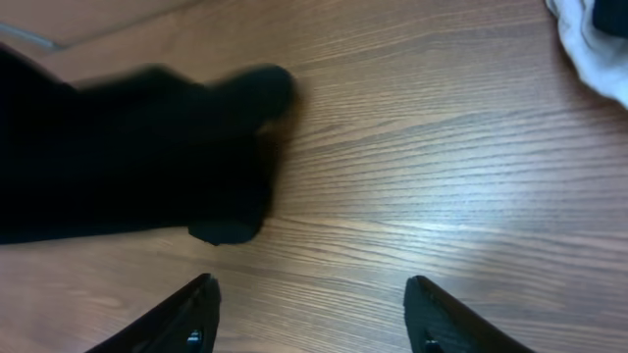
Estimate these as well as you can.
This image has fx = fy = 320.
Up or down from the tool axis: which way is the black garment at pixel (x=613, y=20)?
up

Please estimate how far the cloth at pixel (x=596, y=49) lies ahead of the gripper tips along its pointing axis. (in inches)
8.2 in

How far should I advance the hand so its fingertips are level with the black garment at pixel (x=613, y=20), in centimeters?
19.2 cm

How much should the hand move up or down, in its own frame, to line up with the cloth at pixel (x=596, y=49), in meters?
0.057 m up

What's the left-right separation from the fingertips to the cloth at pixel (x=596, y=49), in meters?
0.233 m to the right

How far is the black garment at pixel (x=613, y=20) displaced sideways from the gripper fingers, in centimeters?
22.3 cm to the right

